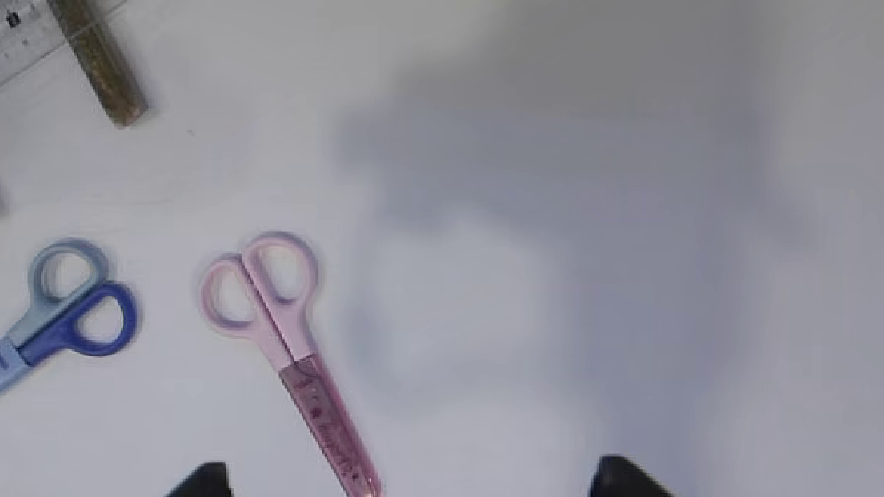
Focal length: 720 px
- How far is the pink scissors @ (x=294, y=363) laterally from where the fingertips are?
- left by 0.045 meters
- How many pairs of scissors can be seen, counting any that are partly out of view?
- There are two pairs of scissors.
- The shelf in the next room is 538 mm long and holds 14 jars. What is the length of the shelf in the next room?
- 538 mm
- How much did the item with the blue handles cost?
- Can't tell from the photo
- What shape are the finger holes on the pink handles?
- Oval loops
